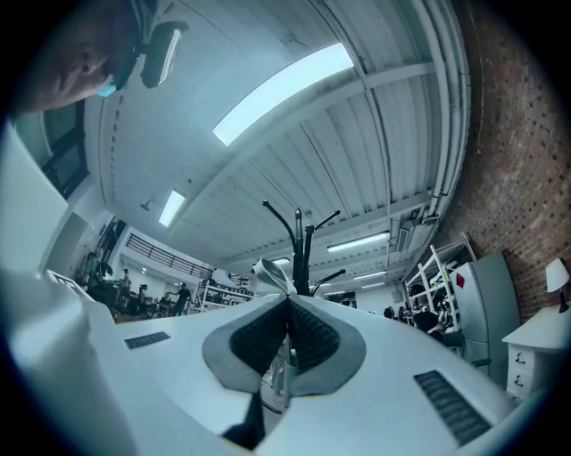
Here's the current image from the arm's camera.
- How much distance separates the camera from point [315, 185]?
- roughly 1.85 m
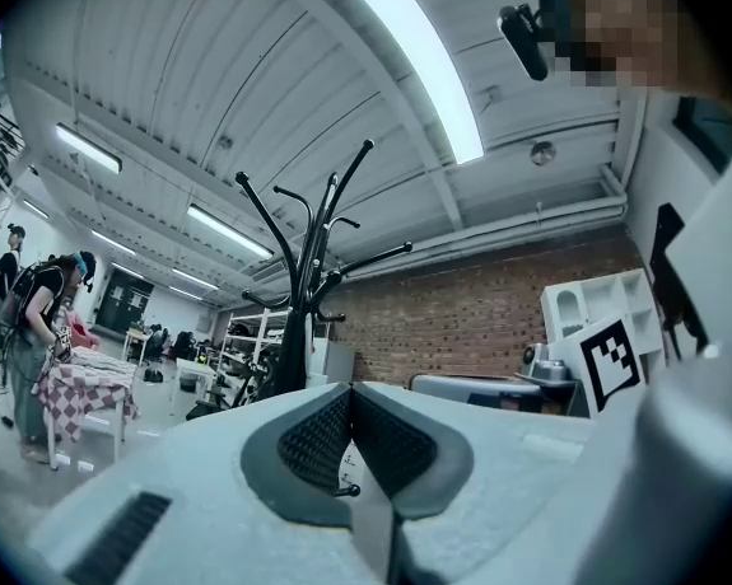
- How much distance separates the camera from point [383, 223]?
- roughly 2.29 m
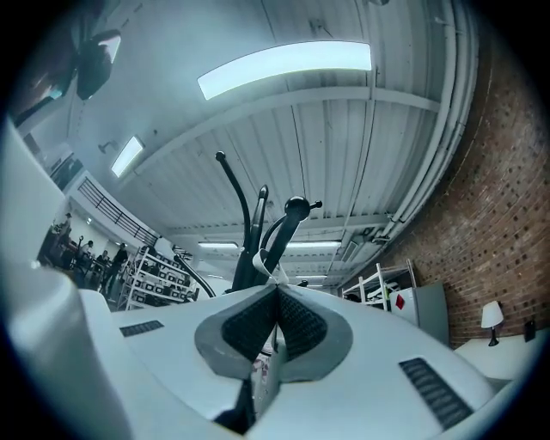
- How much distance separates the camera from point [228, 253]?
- roughly 3.78 m
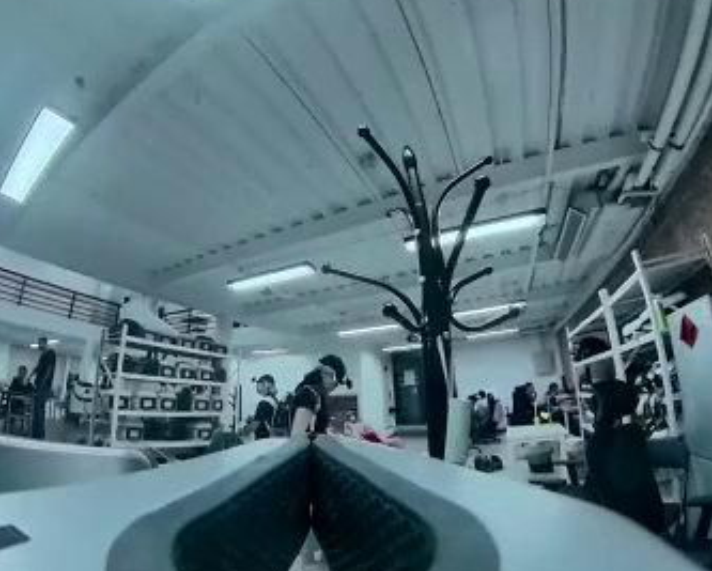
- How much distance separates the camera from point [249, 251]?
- roughly 3.41 m
